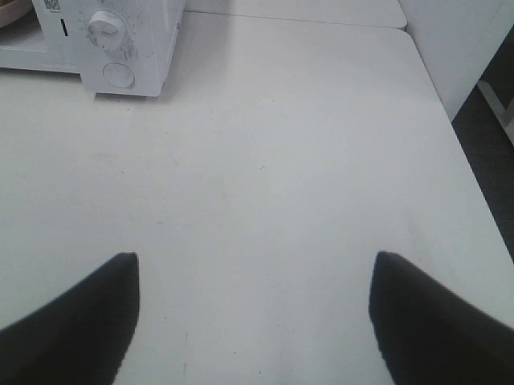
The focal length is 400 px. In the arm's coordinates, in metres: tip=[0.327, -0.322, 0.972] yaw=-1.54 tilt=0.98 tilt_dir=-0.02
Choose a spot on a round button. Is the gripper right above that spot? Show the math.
Round button: pixel (118, 74)
Going straight down, the gripper lands: below the image
Gap right in the image ≈ -0.142 m
Gap up in the image ≈ 0.339 m
Image right, in the arm's axes = (cos(yaw), sin(yaw)) = (cos(-1.54), sin(-1.54)) = (0.031, -1.000)
Image up, in the arm's axes = (-sin(yaw), cos(yaw)) = (1.000, 0.031)
Move = gap right · image right + gap up · image up = -0.142 · (0.031, -1.000) + 0.339 · (1.000, 0.031) = (0.335, 0.153) m
Target = tip + move = (0.327, -0.322) + (0.335, 0.153) = (0.662, -0.169) m
Distance to move = √(0.335² + 0.153²) = 0.368 m
Lined up (within 0.02 m)? 0.368 ≥ 0.02, so no
